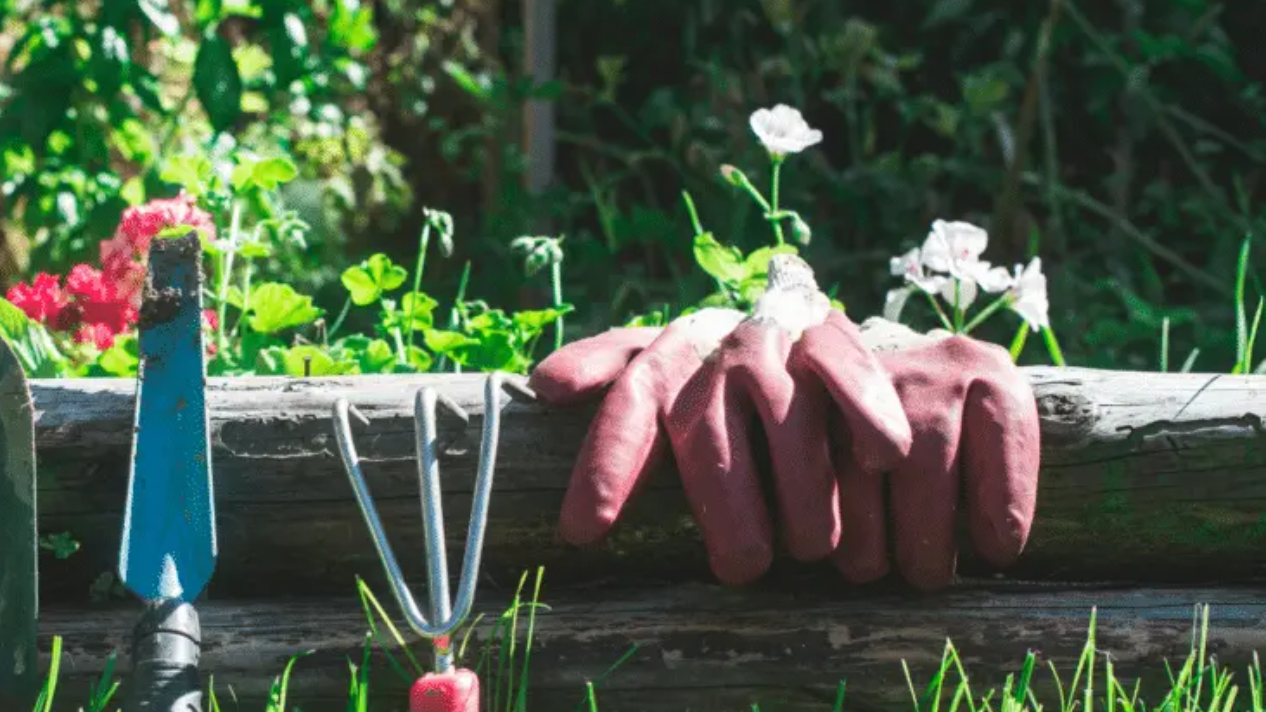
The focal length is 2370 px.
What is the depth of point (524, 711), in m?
0.985
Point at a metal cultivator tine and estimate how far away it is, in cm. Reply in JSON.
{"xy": [433, 515], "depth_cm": 90.3}
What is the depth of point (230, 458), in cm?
102.5
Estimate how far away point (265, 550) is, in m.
1.034
